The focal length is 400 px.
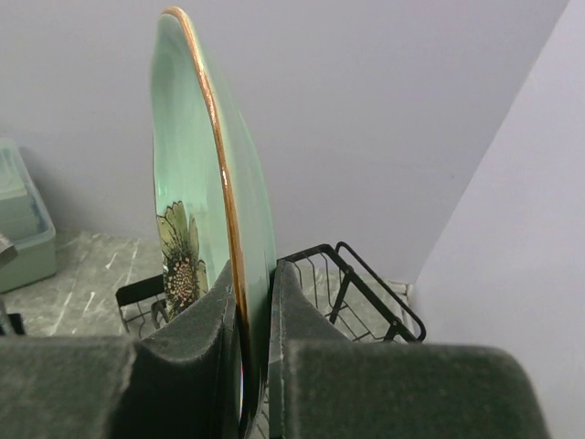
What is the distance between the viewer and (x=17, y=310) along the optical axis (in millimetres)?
681

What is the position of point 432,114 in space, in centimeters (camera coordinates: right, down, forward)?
(23.1, -17.3, 66.3)

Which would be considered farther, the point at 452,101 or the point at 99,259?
the point at 99,259

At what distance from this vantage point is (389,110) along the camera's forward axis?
663mm

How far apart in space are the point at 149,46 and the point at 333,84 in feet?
0.99

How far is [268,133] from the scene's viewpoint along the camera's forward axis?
2.308 ft

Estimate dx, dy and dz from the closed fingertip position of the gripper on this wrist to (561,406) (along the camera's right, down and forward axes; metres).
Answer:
(0.317, 0.194, 0.310)

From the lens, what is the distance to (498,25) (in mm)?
575

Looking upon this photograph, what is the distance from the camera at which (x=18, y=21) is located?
0.60 m

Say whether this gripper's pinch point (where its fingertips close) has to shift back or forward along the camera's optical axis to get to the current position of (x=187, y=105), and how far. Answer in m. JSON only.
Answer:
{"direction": "forward", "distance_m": 0.048}

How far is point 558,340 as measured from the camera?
1.568 ft

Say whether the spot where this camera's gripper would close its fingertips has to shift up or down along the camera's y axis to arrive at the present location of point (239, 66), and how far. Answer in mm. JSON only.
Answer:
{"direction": "up", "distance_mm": 264}

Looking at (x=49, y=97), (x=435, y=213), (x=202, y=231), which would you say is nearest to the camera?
(x=202, y=231)

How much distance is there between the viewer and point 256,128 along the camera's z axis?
69.8cm

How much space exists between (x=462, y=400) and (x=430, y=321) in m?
0.83

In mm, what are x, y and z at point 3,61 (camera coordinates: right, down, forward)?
(-491, -267, 645)

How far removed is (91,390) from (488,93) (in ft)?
2.36

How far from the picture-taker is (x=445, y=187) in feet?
2.45

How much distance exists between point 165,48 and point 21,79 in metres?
0.66

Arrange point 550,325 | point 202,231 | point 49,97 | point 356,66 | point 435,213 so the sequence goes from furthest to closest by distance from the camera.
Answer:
point 435,213
point 49,97
point 356,66
point 550,325
point 202,231

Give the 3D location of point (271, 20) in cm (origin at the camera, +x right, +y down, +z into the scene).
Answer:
(-3.3, -29.8, 58.9)

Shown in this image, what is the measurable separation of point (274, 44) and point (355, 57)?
0.413 ft

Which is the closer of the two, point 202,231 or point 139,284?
point 202,231

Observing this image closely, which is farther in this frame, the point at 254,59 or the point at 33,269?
the point at 33,269

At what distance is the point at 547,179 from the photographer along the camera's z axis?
0.54 meters

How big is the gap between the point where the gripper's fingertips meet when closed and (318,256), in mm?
751

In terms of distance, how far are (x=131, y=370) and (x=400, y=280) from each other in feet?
3.02
